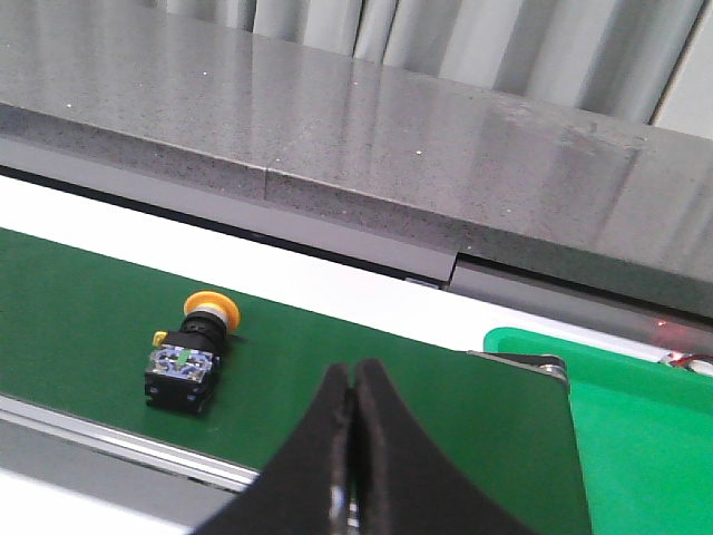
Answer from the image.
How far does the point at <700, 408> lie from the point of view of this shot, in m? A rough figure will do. 0.51 metres
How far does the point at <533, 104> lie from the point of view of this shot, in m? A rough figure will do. 1.02 metres
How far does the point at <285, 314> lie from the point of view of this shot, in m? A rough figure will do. 0.42 metres
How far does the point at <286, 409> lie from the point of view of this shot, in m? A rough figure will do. 0.35 metres
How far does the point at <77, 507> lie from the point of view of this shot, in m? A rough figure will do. 0.34 metres
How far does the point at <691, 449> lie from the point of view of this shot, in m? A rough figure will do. 0.47 metres
